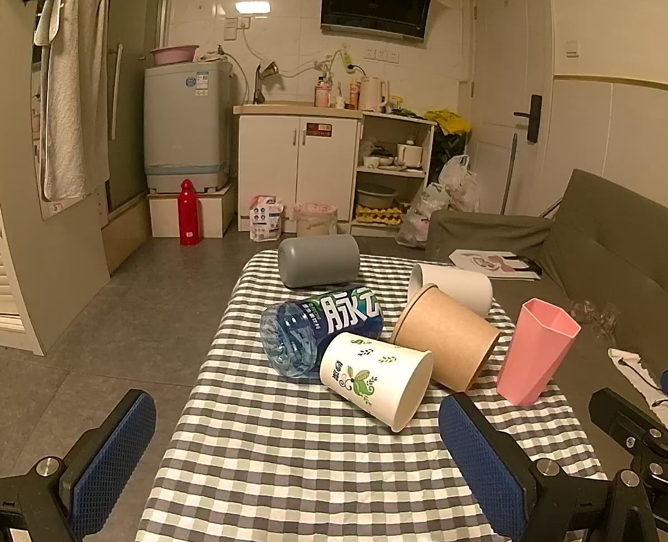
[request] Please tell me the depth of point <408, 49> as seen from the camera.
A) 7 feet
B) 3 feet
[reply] A
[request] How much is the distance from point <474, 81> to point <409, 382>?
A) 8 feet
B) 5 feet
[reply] A
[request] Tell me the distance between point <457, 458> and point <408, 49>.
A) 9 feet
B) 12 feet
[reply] A
